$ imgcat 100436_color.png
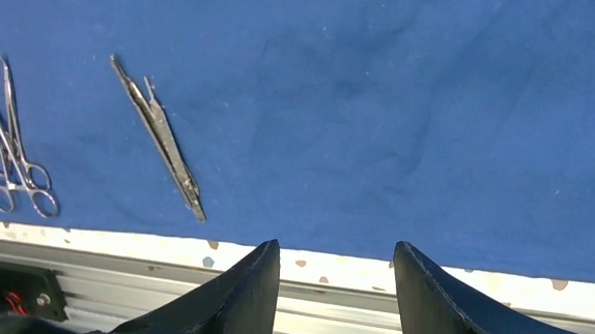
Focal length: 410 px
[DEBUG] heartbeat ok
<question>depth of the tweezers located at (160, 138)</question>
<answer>0.317 meters.</answer>
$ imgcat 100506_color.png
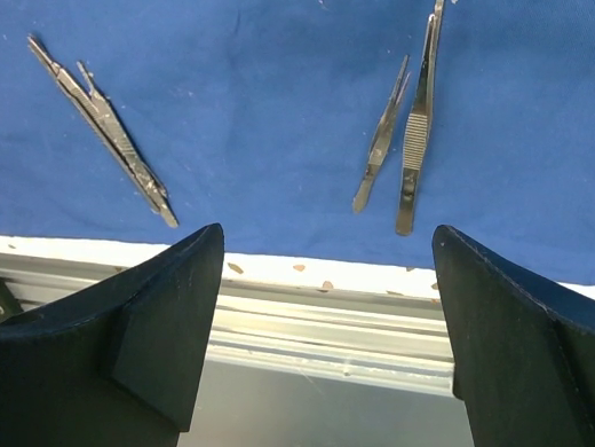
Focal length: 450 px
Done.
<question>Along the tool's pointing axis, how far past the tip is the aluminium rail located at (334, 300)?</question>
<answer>0.063 meters.</answer>
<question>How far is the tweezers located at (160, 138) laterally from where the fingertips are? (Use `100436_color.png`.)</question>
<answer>Left by 0.139 meters.</answer>
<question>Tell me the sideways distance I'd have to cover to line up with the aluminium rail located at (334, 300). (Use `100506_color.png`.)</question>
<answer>Right by 0.003 meters.</answer>
